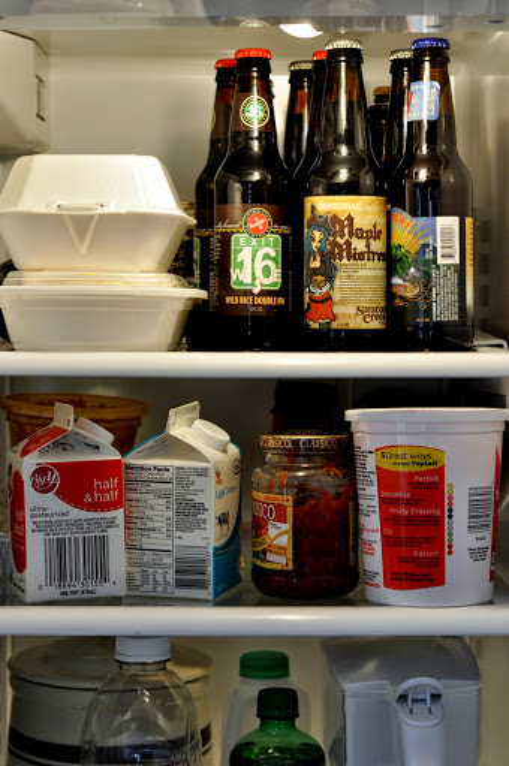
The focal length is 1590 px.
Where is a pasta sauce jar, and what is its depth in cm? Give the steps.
Location: (304, 516)
Edges: (304, 597), (306, 433)
Apparent size = √((306 − 304)² + (597 − 433)²) = 164 px
Real size ≈ 12.3 cm
Distance from the camera = focal length × real size / apparent size = 1590 × 12.3 / 164 = 119.2 cm
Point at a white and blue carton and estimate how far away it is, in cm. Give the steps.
Location: (183, 510)
Edges: (178, 597), (189, 404)
Apparent size = √((189 − 178)² + (597 − 404)²) = 193 px
Real size ≈ 14.3 cm
Distance from the camera = focal length × real size / apparent size = 1590 × 14.3 / 193 = 117.8 cm
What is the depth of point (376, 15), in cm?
114.2
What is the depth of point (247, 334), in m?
1.213
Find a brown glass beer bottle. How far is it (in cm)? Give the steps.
Location: (343, 219)
Edges: (343, 39), (343, 347)
Apparent size = 347 − 39 = 308 px
Real size ≈ 23.1 cm
Distance from the camera = focal length × real size / apparent size = 1590 × 23.1 / 308 = 119.2 cm
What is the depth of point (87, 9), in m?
1.135
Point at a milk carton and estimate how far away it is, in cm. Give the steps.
Location: (66, 512)
Edges: (65, 404), (68, 597)
Apparent size = √((68 − 65)² + (597 − 404)²) = 193 px
Real size ≈ 14.2 cm
Distance from the camera = focal length × real size / apparent size = 1590 × 14.2 / 193 = 117.0 cm
